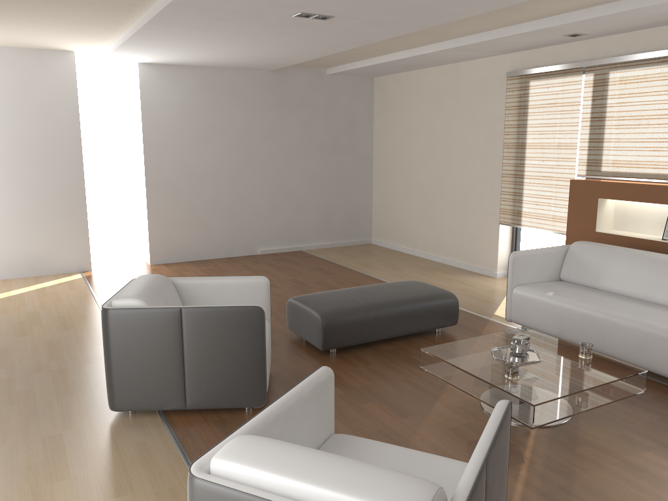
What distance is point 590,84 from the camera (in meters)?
5.45

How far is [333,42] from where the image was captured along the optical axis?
5625 millimetres

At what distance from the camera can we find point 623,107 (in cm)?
518

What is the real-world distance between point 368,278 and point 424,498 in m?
5.31

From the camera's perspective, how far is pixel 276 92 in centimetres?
793

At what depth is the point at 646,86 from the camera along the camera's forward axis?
16.3ft

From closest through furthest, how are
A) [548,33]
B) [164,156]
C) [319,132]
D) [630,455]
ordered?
[630,455] → [548,33] → [164,156] → [319,132]

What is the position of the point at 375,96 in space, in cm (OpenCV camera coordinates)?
(62, -231, 865)

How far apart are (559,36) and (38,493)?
209 inches

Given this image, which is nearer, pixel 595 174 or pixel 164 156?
pixel 595 174

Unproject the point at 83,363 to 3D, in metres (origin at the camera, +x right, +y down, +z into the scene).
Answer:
(-1.80, 0.81, 4.15)

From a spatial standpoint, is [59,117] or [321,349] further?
[59,117]

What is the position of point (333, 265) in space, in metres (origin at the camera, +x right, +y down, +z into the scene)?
(-0.01, 0.19, 7.47)

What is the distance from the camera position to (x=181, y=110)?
7356 mm

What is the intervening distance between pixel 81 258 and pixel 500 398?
18.7 ft

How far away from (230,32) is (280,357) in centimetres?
288

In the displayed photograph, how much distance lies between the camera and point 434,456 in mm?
2196

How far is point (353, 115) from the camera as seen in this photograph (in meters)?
8.57

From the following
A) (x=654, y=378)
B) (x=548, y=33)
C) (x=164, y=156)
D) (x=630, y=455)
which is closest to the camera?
(x=630, y=455)

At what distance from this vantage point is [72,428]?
3.20 meters

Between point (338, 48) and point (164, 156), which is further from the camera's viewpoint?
point (164, 156)

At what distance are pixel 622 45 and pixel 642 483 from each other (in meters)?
3.98

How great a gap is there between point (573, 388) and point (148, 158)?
585 cm
